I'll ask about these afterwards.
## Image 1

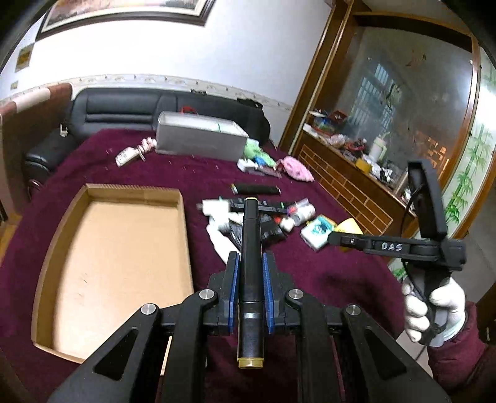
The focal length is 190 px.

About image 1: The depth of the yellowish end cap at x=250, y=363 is 2.6 inches.
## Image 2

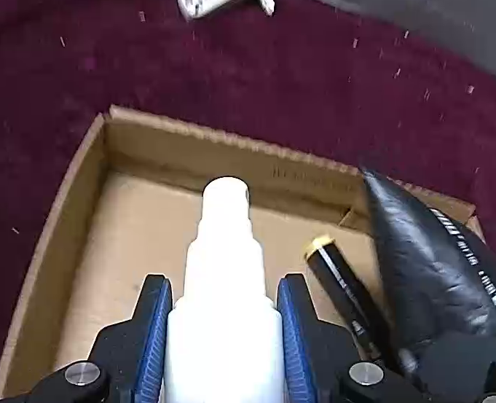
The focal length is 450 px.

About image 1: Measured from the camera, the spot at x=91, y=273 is 7.2 inches away.
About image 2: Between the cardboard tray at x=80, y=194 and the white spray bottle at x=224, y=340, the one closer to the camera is the white spray bottle.
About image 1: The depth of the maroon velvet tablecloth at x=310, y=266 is 13.5 inches.
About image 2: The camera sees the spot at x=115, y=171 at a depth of 7.7 inches.
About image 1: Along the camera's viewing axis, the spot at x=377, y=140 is 39.8 inches out.
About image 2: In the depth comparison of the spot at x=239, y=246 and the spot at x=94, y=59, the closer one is the spot at x=239, y=246.
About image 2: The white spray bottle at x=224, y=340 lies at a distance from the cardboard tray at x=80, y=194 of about 3.9 inches.
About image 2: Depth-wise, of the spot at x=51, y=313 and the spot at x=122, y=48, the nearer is the spot at x=51, y=313.
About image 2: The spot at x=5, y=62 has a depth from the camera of 8.1 inches.
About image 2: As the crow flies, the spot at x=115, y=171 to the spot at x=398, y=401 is 6.3 inches.
